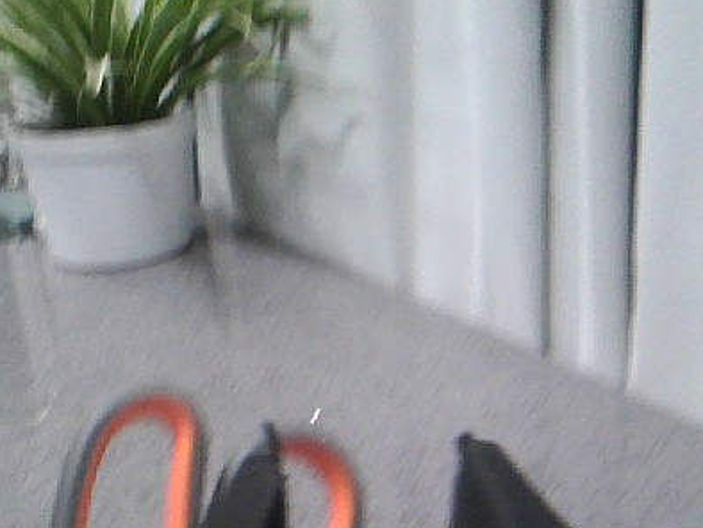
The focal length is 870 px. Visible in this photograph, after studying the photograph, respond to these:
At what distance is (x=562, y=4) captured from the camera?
54.6 cm

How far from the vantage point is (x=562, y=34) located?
0.548m

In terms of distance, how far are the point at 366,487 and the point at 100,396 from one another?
0.217 metres

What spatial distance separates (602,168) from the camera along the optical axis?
51.9 centimetres

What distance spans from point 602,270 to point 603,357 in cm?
5.9

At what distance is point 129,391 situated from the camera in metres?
0.588

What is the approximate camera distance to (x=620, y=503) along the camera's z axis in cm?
43.3

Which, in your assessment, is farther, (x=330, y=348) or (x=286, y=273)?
(x=286, y=273)

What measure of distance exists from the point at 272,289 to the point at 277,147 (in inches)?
6.27

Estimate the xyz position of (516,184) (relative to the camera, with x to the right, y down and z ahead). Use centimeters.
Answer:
(11.2, -5.4, 59.0)

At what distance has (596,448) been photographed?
0.481 metres

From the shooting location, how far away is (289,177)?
84.3 centimetres

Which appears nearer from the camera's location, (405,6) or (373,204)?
(405,6)

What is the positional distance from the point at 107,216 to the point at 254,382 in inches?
11.74

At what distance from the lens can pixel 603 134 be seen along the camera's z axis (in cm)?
51.3

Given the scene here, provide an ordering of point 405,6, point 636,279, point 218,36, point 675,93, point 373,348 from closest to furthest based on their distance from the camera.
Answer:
point 675,93 → point 636,279 → point 373,348 → point 405,6 → point 218,36

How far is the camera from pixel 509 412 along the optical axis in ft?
1.729

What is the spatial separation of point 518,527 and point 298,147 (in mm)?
740

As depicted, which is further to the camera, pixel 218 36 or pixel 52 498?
pixel 218 36

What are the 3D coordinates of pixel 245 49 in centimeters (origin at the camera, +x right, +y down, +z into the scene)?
(-10.0, -20.2, 83.0)

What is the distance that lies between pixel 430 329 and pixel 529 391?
0.123 metres

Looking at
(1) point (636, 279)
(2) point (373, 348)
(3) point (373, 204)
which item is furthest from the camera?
(3) point (373, 204)

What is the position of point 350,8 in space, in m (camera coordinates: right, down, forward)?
(-0.001, -0.205, 0.705)
